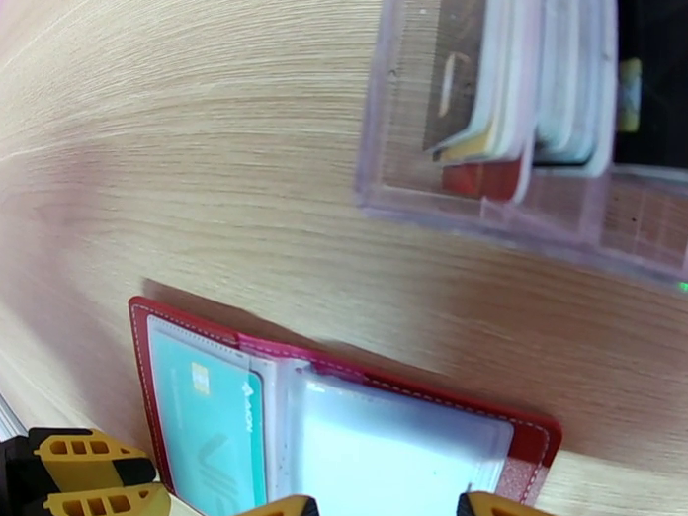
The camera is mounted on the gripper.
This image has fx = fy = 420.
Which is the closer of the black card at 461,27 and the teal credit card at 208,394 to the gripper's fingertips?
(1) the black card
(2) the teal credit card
(2)

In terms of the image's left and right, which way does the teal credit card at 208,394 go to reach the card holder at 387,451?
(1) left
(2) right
(2)

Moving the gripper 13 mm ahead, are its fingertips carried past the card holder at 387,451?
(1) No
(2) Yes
(1)

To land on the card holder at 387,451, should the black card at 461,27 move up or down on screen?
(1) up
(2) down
(2)

